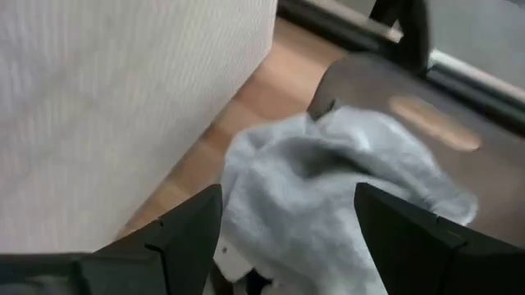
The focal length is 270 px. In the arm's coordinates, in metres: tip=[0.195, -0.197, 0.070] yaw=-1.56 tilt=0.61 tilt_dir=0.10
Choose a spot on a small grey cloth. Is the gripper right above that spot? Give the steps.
Small grey cloth: pixel (299, 160)
Spot straight below the gripper: (291, 198)
Gap right in the picture ≈ 0.005 m
Gap up in the picture ≈ 0.023 m
Picture right, in the arm's axes = (cos(yaw), sin(yaw)) = (cos(-1.56), sin(-1.56)) = (0.011, -1.000)
Picture up, in the arm's axes = (-sin(yaw), cos(yaw)) = (1.000, 0.011)
Move = gap right × picture right + gap up × picture up = 0.005 × (0.011, -1.000) + 0.023 × (1.000, 0.011) = (0.023, -0.005) m
New position = tip + move = (0.195, -0.197) + (0.023, -0.005) = (0.218, -0.202) m
Distance to move = √(0.023² + (-0.005)²) = 0.024 m
Lined up (within 0.02 m)? 0.024 ≥ 0.02, so no
